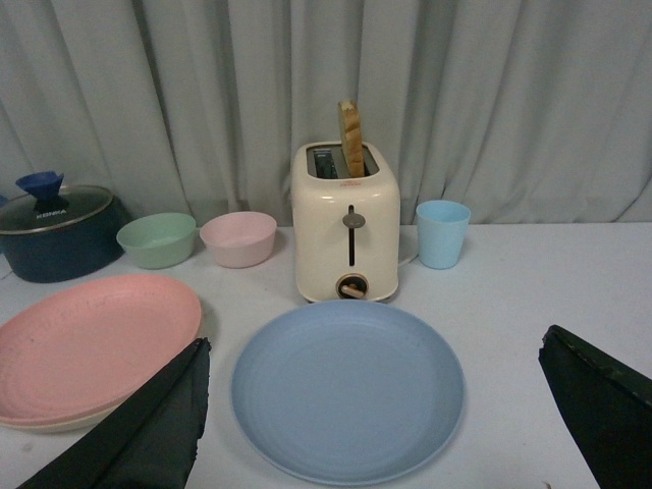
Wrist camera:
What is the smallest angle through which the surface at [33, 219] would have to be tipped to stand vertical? ~85°
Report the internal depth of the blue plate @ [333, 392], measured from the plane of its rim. ~2.1 cm
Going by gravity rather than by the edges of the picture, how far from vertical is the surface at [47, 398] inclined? ~83°
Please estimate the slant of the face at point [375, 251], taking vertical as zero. ~2°
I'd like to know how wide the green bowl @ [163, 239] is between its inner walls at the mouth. ~10.5 cm
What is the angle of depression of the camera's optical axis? ~30°
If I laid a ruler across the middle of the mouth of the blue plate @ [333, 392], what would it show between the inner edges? ~21.2 cm
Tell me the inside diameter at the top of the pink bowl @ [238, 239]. ~10.5 cm
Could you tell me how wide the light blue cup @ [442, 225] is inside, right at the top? ~7.0 cm
